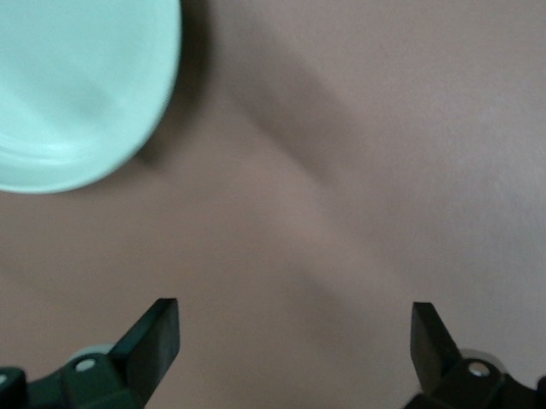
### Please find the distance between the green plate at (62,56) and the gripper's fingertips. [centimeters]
19.3cm

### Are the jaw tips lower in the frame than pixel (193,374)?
no

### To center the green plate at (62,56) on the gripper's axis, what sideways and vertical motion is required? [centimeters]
13.5cm to the left, then 12.2cm up

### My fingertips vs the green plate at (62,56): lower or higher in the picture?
lower

